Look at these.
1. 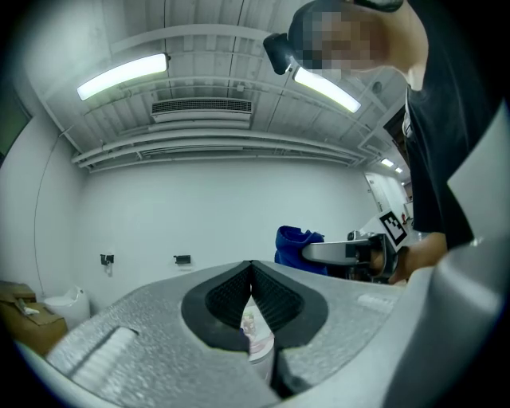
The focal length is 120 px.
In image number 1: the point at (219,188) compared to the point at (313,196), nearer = The point at (219,188).
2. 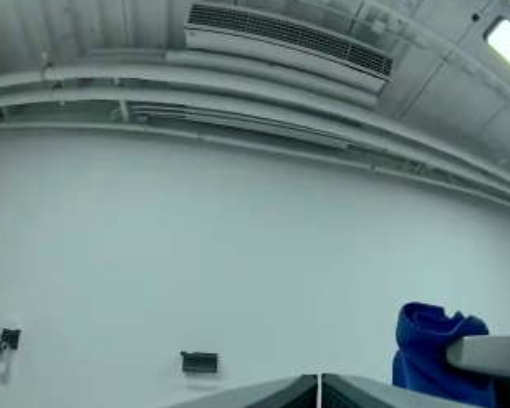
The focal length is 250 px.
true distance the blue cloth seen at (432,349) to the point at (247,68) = 1.69 m.
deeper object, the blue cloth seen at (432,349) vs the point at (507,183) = The point at (507,183).
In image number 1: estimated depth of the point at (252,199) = 1.71 m.
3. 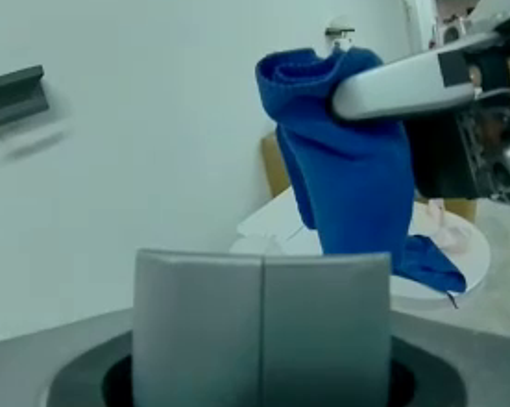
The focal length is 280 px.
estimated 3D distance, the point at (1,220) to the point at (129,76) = 0.53 m.
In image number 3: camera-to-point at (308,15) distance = 1.36 m.
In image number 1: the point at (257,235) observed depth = 1.52 m.
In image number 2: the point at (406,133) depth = 1.59 m.
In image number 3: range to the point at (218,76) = 0.98 m.
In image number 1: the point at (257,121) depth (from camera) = 1.73 m.
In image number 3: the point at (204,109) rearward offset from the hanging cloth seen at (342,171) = 0.81 m.
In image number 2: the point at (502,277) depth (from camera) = 1.58 m.
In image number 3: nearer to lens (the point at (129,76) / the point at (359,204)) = The point at (359,204).
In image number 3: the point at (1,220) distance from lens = 0.56 m.
